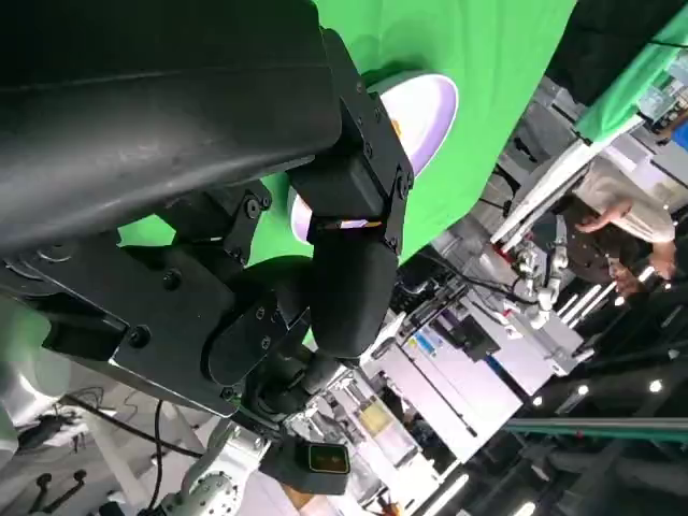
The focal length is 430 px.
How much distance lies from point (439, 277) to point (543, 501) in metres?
2.837

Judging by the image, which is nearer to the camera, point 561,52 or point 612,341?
point 561,52

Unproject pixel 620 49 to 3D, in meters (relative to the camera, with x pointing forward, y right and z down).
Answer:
(0.817, 0.529, -0.411)

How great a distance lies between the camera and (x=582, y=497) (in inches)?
138.57

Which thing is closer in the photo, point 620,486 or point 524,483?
point 620,486

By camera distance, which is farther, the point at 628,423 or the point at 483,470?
the point at 483,470

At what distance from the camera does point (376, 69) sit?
0.326 metres

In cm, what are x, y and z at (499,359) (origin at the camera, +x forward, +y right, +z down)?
(326.1, 115.3, 77.5)

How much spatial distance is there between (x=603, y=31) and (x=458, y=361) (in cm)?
280.3

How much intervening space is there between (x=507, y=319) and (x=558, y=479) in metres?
2.614

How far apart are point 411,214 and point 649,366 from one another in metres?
4.761

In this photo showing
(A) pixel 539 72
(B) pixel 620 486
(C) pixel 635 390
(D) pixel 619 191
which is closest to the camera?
(A) pixel 539 72

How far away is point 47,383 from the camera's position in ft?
1.234

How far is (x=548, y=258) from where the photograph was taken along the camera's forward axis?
96.26 inches

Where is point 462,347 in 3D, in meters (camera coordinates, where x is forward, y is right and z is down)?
(3.268, 0.871, 0.683)

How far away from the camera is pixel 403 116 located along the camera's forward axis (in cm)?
39.5

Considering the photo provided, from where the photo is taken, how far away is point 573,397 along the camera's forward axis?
4787mm

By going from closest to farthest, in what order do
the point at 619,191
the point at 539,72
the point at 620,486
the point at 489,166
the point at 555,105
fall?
the point at 539,72 → the point at 489,166 → the point at 555,105 → the point at 619,191 → the point at 620,486

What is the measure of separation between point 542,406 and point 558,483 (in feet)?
3.115

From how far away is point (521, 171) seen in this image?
4.617ft

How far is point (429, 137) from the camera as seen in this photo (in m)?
0.437

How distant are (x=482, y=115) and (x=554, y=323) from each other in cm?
271.7

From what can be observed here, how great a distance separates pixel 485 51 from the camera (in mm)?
439
